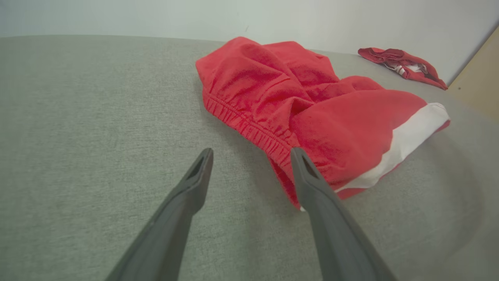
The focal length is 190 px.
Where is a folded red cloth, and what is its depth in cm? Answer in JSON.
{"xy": [401, 64], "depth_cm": 44.5}
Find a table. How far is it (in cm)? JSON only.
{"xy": [78, 117], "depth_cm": 17.9}
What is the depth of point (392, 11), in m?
0.674
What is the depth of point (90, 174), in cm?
14.8
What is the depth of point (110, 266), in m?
0.114
